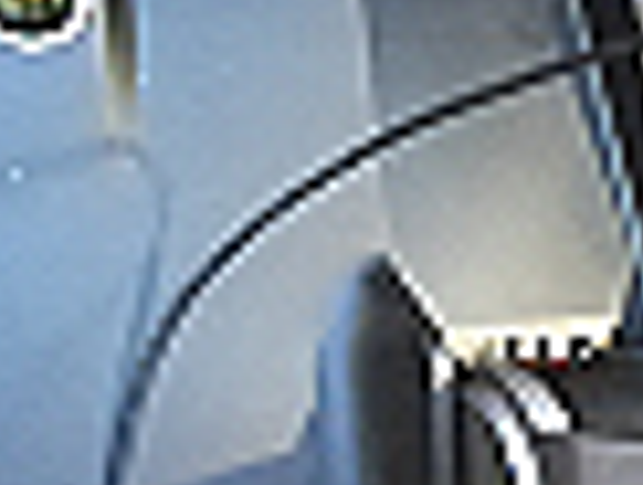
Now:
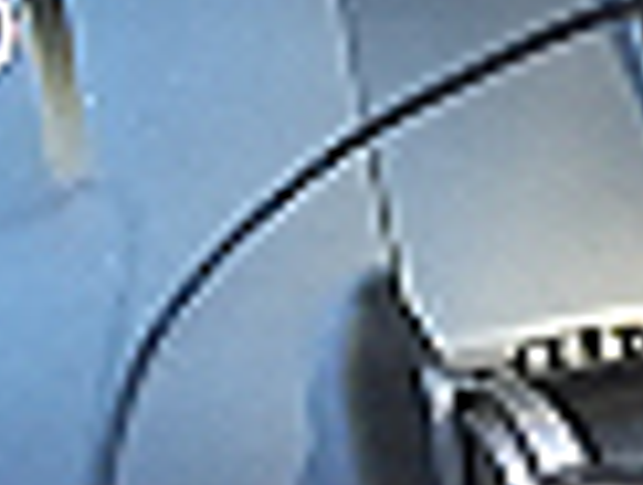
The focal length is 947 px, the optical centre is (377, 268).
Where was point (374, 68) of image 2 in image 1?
[390, 86]
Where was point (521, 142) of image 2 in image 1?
[498, 169]
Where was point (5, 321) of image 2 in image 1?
[55, 264]
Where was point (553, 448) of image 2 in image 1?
[543, 412]
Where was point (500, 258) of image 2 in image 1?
[476, 266]
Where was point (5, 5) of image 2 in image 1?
out of view
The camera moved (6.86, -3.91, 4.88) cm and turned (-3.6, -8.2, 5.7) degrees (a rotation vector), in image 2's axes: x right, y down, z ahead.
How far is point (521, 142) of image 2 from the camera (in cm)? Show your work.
In image 1: (498, 169)
Lens distortion: small
Without the rotation = (498, 169) rotated by (3.6, 8.2, -5.7) degrees = (627, 86)
Shift in x = 627 − 521 = 106 px
Pixels from centre = 627 − 377 = 250 px
Depth = (focal length × move right − pixels from centre × move ahead) ÷ shift = (947 × 6.86 − 250 × 4.88) ÷ 106 = (6496.42 − 1220) ÷ 106 = 5276.42 ÷ 106 = 49.8 cm
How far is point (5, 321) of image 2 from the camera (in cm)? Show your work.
In image 1: (55, 264)
Lens distortion: small
Without the rotation = (55, 264) rotated by (3.6, 8.2, -5.7) degrees = (198, 230)
Shift in x = 198 − 5 = 193 px
Pixels from centre = 198 − 377 = -179 px
Depth = (focal length × move right − pixels from centre × move ahead) ÷ shift = (947 × 6.86 − (-179) × 4.88) ÷ 193 = (6496.42 − (-873.52)) ÷ 193 = 7369.94 ÷ 193 = 38.2 cm
